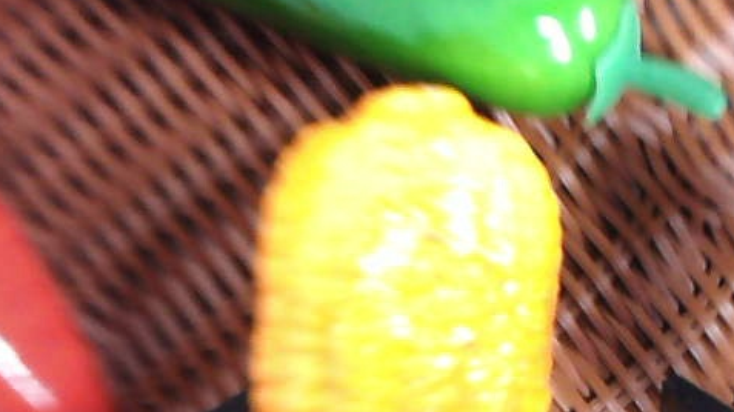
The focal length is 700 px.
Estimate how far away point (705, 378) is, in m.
0.147
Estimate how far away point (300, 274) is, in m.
0.096
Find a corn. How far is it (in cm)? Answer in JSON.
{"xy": [405, 352], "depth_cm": 9.2}
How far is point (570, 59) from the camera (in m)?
0.116
